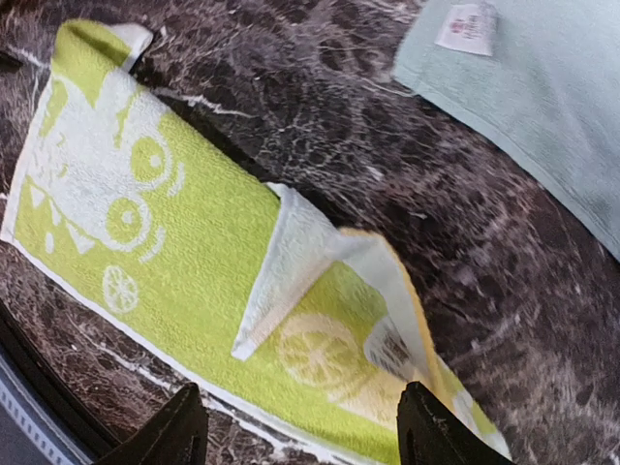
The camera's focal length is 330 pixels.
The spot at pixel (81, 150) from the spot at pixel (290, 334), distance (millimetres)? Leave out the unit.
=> 160
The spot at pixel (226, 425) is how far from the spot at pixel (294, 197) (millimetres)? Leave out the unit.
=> 145
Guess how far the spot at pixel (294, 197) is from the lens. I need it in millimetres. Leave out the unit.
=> 148
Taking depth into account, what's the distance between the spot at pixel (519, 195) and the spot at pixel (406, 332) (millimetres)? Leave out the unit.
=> 94
